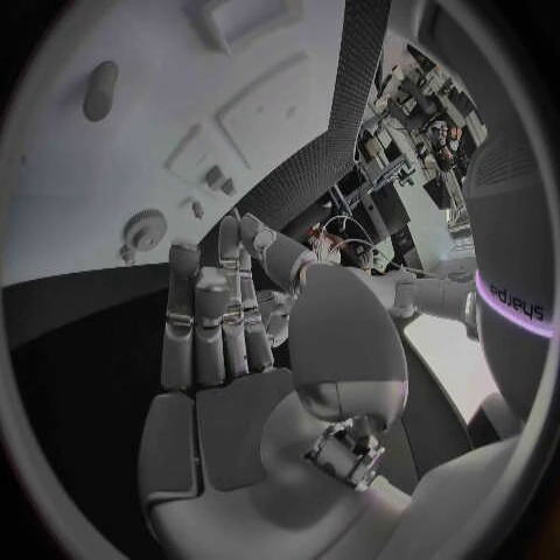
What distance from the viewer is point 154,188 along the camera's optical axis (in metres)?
0.135

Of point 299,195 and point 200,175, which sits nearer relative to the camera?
point 200,175

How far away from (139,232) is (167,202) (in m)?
0.049

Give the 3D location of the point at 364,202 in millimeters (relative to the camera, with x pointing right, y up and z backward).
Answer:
(724, 495, -1093)

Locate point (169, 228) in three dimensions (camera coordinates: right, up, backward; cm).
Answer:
(-16.7, 6.4, -20.9)

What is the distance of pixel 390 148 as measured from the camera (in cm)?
98.5

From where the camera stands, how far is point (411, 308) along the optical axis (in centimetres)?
33.6

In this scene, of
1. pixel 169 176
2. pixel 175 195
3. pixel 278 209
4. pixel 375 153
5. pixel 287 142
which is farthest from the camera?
pixel 375 153

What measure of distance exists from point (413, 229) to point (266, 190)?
361.4 centimetres

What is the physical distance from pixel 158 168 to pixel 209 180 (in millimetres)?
66

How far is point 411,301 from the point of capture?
1.101ft

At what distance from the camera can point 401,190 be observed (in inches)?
90.32

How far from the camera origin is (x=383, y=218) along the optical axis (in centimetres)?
107.5

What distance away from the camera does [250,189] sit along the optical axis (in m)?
0.282

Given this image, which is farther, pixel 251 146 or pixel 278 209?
pixel 278 209

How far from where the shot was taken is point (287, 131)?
0.640 feet

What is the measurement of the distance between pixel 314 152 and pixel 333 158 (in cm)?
12.1
